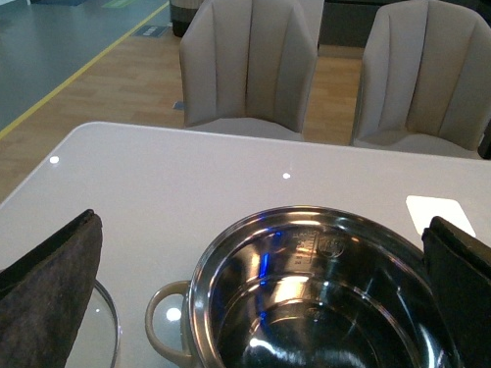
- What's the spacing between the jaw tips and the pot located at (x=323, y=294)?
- 14.2 inches
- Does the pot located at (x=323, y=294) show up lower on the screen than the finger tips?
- yes
